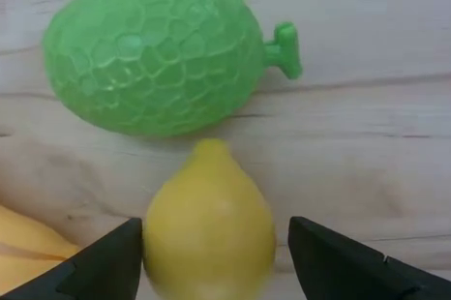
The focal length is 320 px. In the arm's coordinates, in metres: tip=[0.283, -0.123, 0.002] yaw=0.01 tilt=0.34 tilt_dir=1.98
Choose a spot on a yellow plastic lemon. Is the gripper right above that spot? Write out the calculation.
Yellow plastic lemon: pixel (208, 232)
Going straight down, the gripper lands at: (218, 228)
Offset right in the image ~ -0.002 m
Offset up in the image ~ 0.003 m
Image right, in the arm's axes = (cos(yaw), sin(yaw)) = (cos(0.01), sin(0.01)) = (1.000, 0.010)
Image up, in the arm's axes = (-sin(yaw), cos(yaw)) = (-0.010, 1.000)
Move = offset right * image right + offset up * image up = -0.002 * (1.000, 0.010) + 0.003 * (-0.010, 1.000) = (-0.002, 0.003) m
New position = tip + move = (0.283, -0.123) + (-0.002, 0.003) = (0.281, -0.120) m
Distance to move = sqrt((-0.002)**2 + 0.003**2) = 0.004 m
Lined up (within 0.02 m)? 0.004 < 0.02, so yes
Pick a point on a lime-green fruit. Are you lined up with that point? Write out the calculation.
Lime-green fruit: pixel (159, 61)
Going straight down, the gripper lands at: (218, 228)
Offset right in the image ~ -0.015 m
Offset up in the image ~ 0.050 m
Image right, in the arm's axes = (cos(yaw), sin(yaw)) = (cos(0.01), sin(0.01)) = (1.000, 0.010)
Image up, in the arm's axes = (-sin(yaw), cos(yaw)) = (-0.010, 1.000)
Move = offset right * image right + offset up * image up = -0.015 * (1.000, 0.010) + 0.050 * (-0.010, 1.000) = (-0.015, 0.050) m
New position = tip + move = (0.283, -0.123) + (-0.015, 0.050) = (0.268, -0.073) m
Distance to move = sqrt((-0.015)**2 + 0.050**2) = 0.052 m
Lined up (within 0.02 m)? 0.052 >= 0.02, so no
